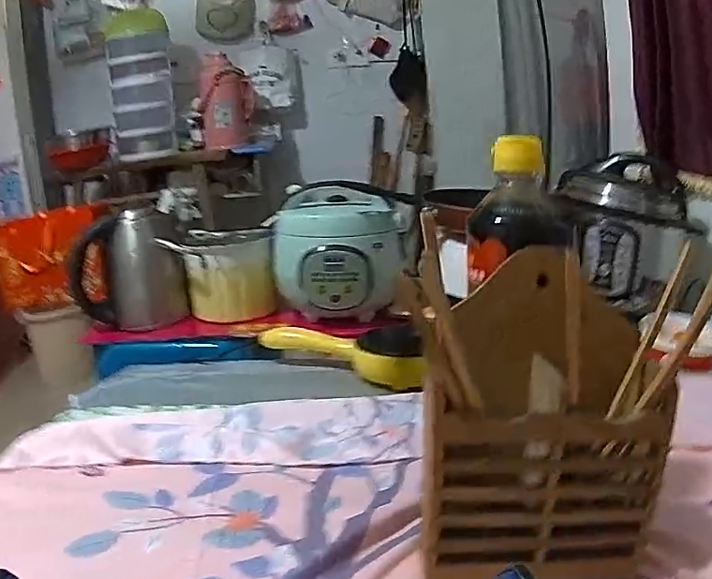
which of point (9,325) and the yellow pan seen at (351,346) does the camera see from farther away
Options: point (9,325) | the yellow pan seen at (351,346)
point (9,325)
Please tell me the depth of the brown wooden slatted utensil holder seen at (543,450) as seen from the camera.
Options: 15 centimeters | 56 centimeters | 29 centimeters
29 centimeters
Is the soy sauce bottle seen at (516,214) further back in the scene than point (15,101)?
Options: No | Yes
No
